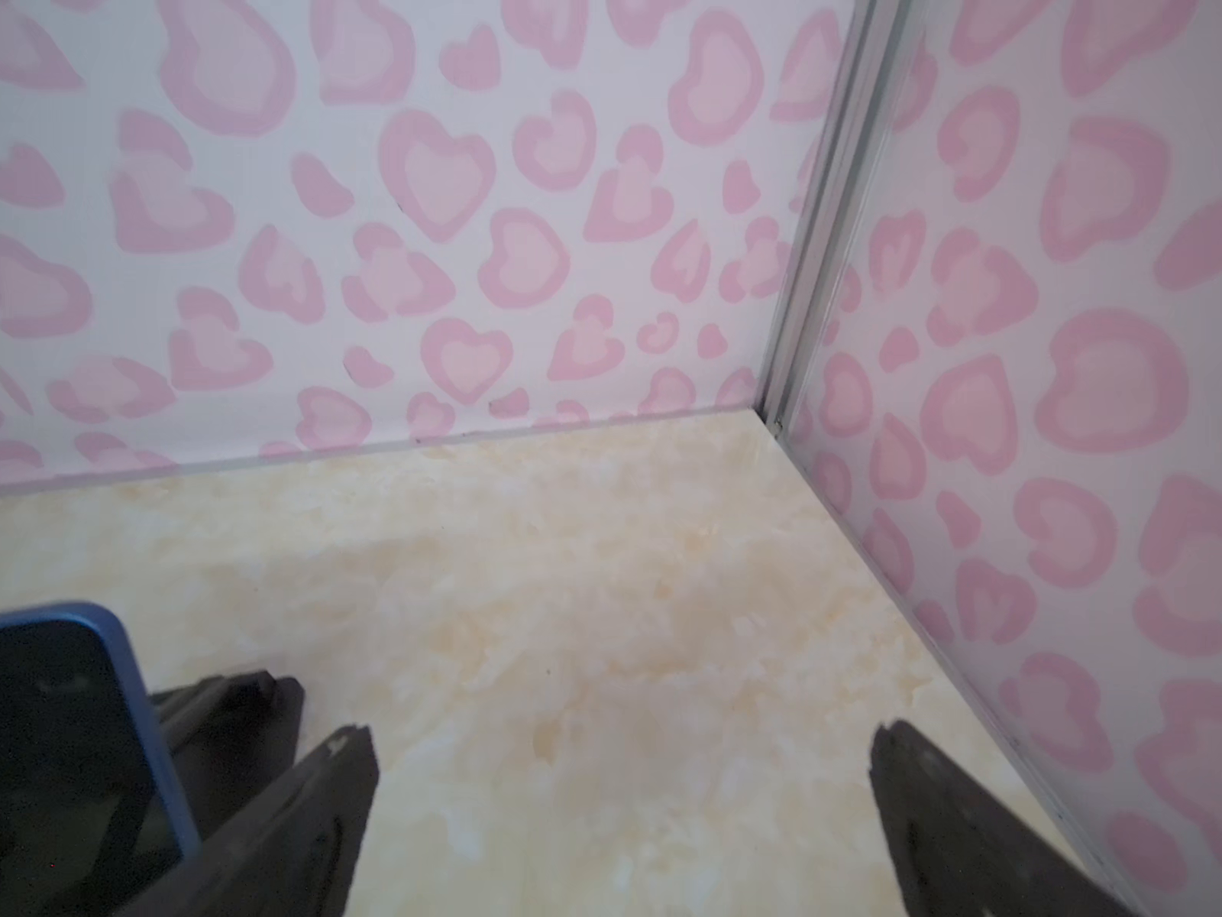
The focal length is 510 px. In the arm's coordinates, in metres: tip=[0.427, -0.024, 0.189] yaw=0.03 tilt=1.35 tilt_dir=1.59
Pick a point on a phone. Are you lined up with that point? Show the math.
Phone: at (41, 819)
Where the gripper would land if lowered vertically: below the image
Gap right in the image ≈ -0.164 m
Gap up in the image ≈ 0.014 m
Image right, in the arm's axes = (cos(yaw), sin(yaw)) = (cos(0.03), sin(0.03)) = (1.000, 0.030)
Image up, in the arm's axes = (-sin(yaw), cos(yaw)) = (-0.030, 1.000)
Move = gap right × image right + gap up × image up = -0.164 × (1.000, 0.030) + 0.014 × (-0.030, 1.000) = (-0.164, 0.009) m
Target = tip + move = (0.427, -0.024) + (-0.164, 0.009) = (0.263, -0.015) m
Distance to move = √((-0.164)² + 0.009²) = 0.164 m
Lined up (within 0.02 m)? 0.164 ≥ 0.02, so no
